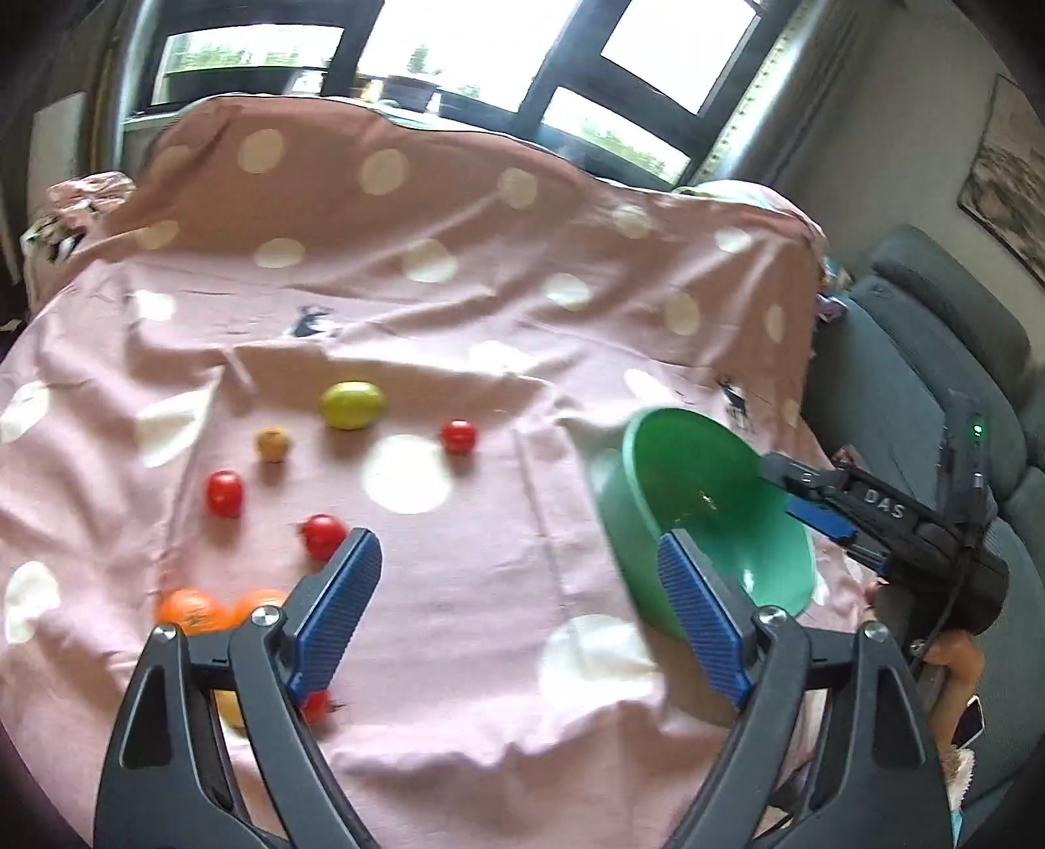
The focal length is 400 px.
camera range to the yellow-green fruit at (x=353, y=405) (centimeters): 27.1
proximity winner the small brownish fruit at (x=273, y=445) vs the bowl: small brownish fruit
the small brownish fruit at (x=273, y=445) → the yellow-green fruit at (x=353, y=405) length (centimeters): 6.7
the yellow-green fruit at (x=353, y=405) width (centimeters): 3.5
